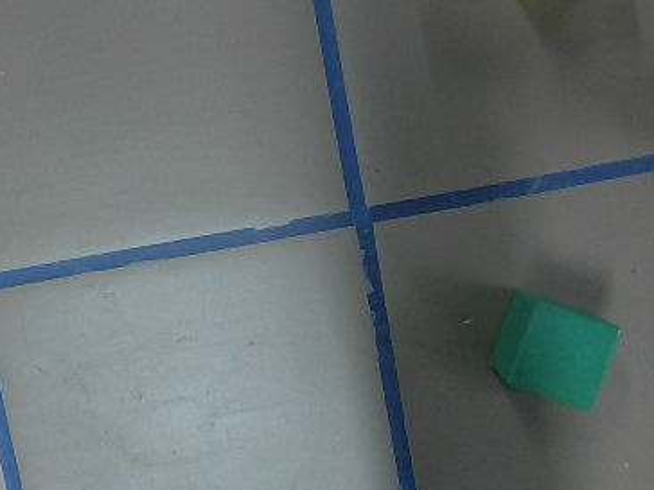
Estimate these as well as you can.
**Question:** If I'm looking through this camera, how far away is the point at (119, 101)? Tell me briefly.
**Answer:** 48.2 cm or so.

**Question:** The point at (593, 18) — depth? Tell me briefly.
**Answer:** Maybe 48.5 cm.

**Question:** Now find how far the point at (557, 322) is from the point at (119, 101). Tell me briefly.
**Answer:** Just about 27.6 cm.

**Question:** From where this photo was taken, how far away is the point at (557, 322)? Tell me briefly.
**Answer:** Looks like 45.0 cm.

**Question:** Quick one: depth of the point at (462, 103)? Tell me briefly.
**Answer:** 48.7 cm, roughly.

